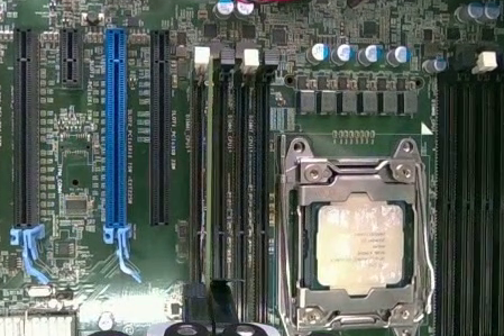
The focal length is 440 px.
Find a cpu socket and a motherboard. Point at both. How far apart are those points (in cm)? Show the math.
Cpu socket: at (354, 250), depth ≈ 21.3 cm
Motherboard: at (100, 134), depth ≈ 21.0 cm
Offset across the image ≈ 13.4 cm
Depth offset = 21.3 - 21.0 = 0.3 cm
Straight-line distance = √(offset across the image² + depth offset²) = √(13.4² + 0.3²) = 13.4 cm
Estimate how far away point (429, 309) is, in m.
0.218
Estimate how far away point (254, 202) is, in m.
0.214
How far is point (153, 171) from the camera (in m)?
0.209
